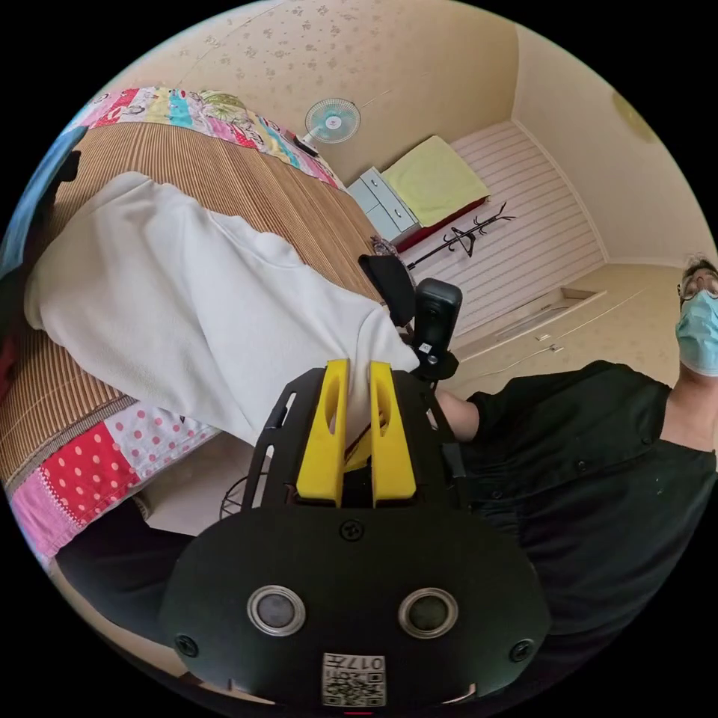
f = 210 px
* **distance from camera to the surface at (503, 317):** 279.8 centimetres
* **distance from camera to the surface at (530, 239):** 215.6 centimetres
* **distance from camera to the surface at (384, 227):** 234.6 centimetres
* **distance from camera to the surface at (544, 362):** 121.4 centimetres
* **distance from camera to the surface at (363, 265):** 93.0 centimetres
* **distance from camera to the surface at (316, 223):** 76.6 centimetres
